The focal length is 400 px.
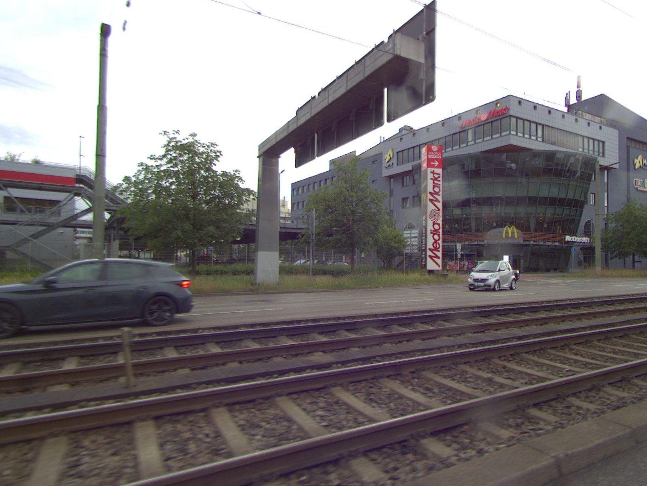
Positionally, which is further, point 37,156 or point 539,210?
point 539,210

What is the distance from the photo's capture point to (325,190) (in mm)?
27859

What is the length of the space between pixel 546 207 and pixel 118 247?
50795 mm

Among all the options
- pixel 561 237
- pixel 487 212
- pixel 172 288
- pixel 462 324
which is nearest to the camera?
pixel 462 324

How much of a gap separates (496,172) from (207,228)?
44010 mm

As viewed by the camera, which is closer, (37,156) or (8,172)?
(8,172)

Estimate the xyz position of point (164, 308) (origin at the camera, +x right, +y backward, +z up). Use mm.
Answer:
(-3465, -8849, -1363)

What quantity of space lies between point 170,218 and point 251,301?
341 inches

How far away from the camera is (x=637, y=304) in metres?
11.1

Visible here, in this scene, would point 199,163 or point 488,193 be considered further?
point 488,193

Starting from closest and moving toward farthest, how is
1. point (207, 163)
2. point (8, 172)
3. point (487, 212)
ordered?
point (207, 163), point (8, 172), point (487, 212)

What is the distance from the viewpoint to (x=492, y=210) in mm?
53648

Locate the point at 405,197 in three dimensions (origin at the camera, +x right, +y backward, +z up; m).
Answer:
(13.76, -65.90, 7.35)

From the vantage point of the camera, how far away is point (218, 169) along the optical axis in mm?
21989

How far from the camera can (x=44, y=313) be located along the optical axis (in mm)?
7728

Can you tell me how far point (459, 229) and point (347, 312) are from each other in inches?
1614

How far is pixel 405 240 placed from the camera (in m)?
36.2

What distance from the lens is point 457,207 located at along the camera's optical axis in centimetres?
5557

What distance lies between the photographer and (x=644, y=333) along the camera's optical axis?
24.2 feet

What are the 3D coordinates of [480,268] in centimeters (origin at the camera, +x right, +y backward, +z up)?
(811, -2022, -128)

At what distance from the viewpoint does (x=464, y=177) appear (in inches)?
2122

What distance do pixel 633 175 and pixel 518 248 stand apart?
30587 mm

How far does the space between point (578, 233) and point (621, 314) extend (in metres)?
56.4
